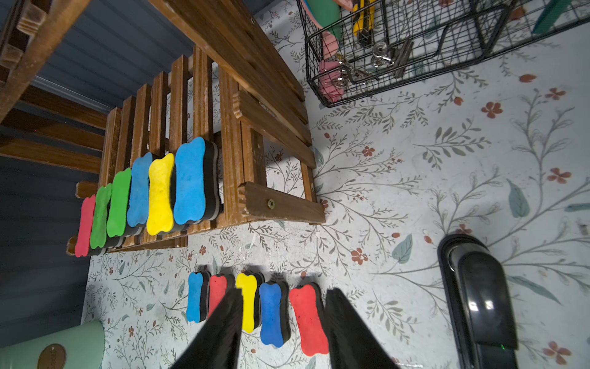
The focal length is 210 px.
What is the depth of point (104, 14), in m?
0.437
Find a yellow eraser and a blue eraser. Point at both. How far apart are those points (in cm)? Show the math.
Yellow eraser: at (160, 217), depth ≈ 19.3 cm
Blue eraser: at (275, 333), depth ≈ 27.2 cm
Difference in the image plane ≈ 18.7 cm
Depth difference = 27.2 - 19.3 = 7.9 cm
Total distance = sqrt(difference in the image plane^2 + depth difference^2) = sqrt(18.7^2 + 7.9^2) = 20.3 cm
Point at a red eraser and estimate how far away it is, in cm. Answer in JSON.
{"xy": [83, 244], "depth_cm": 26.0}
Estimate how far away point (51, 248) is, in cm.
56.2
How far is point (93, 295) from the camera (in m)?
0.554
